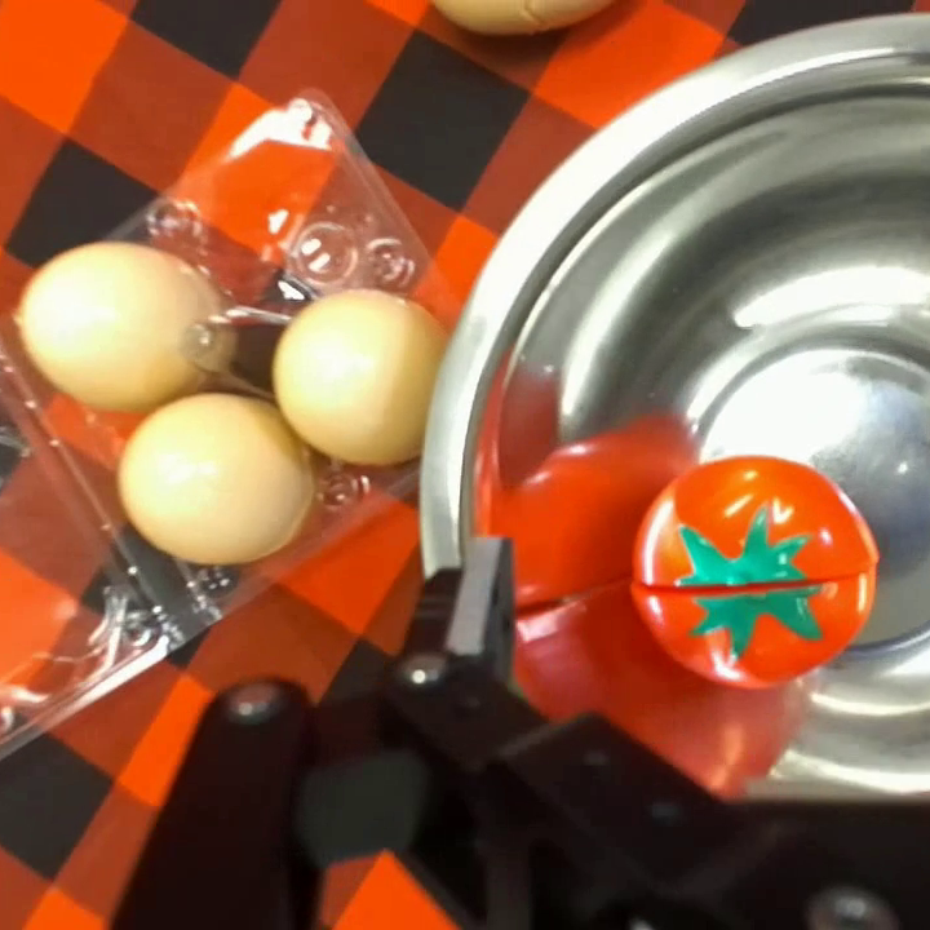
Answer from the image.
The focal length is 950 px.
Compare the depth of the silver bowl and the tomato at column 753, row 589. Which is farther?
Answer: Looks like the silver bowl.
Grasp planning: width of the tomato at column 753, row 589?
Answer: The tomato at column 753, row 589: about 5.1 cm.
